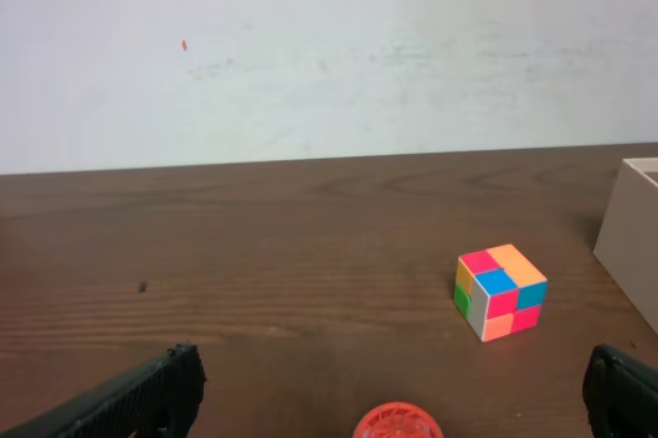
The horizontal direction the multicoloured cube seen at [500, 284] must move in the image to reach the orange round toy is left.
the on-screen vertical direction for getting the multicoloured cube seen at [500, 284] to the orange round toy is down
